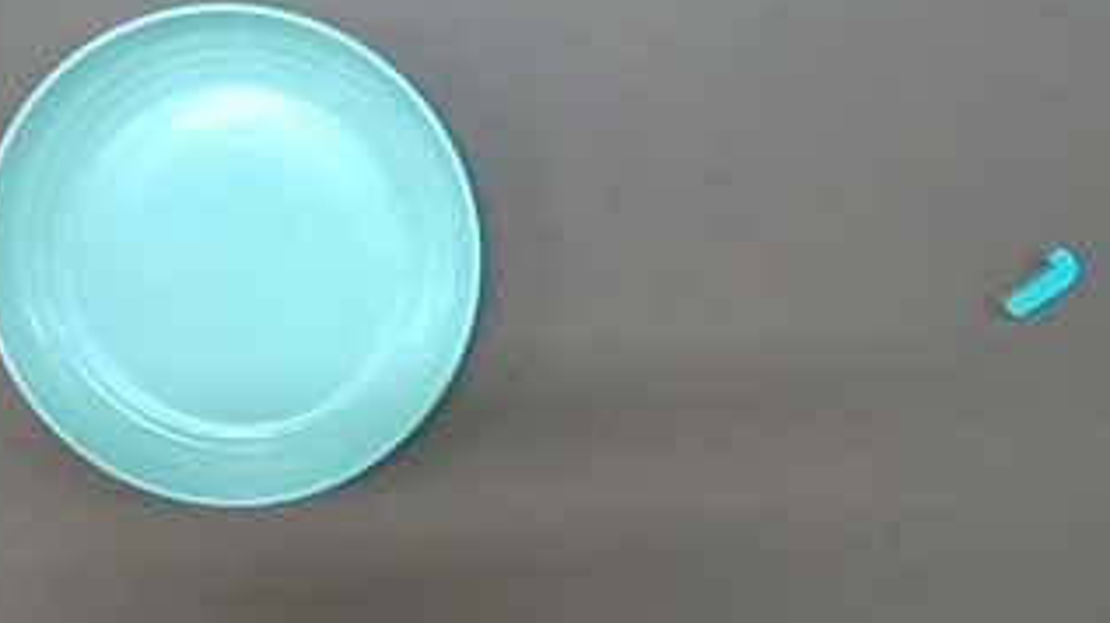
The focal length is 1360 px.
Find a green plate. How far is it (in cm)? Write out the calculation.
Pixel: (229, 253)
Edge pixels: (229, 5), (229, 505)
Apparent size = 505 - 5 = 500 px
Physical size: about 19.7 cm
Depth = focal length * physical size / apparent size = 1360 * 19.7 / 500 = 53.6 cm
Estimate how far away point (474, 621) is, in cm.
57.6
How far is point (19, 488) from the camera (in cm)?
57.1
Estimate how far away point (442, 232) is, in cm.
53.8
